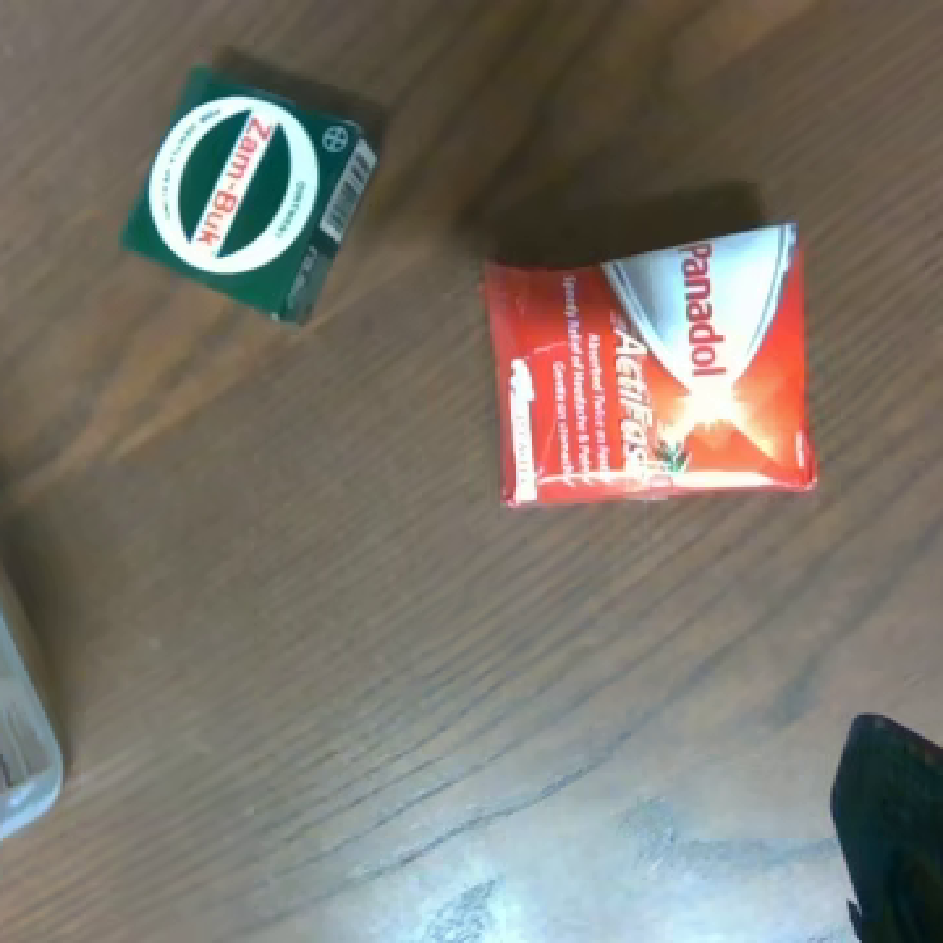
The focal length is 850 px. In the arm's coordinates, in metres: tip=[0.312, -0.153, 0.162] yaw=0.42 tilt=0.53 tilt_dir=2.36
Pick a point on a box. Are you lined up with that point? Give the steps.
Box: pixel (260, 168)
Where the gripper would land: (530, 614)
Offset right in the picture ≈ -0.080 m
Offset up in the picture ≈ 0.135 m
Picture right, in the arm's axes = (cos(yaw), sin(yaw)) = (cos(0.42), sin(0.42)) = (0.913, 0.408)
Picture up, in the arm's axes = (-sin(yaw), cos(yaw)) = (-0.408, 0.913)
Move = offset right × picture right + offset up × picture up = -0.080 × (0.913, 0.408) + 0.135 × (-0.408, 0.913) = (-0.128, 0.091) m
Target = tip + move = (0.312, -0.153) + (-0.128, 0.091) = (0.184, -0.062) m
Length of the move = √((-0.128)² + 0.091²) = 0.157 m
Lined up (within 0.02 m)? 0.157 ≥ 0.02, so no
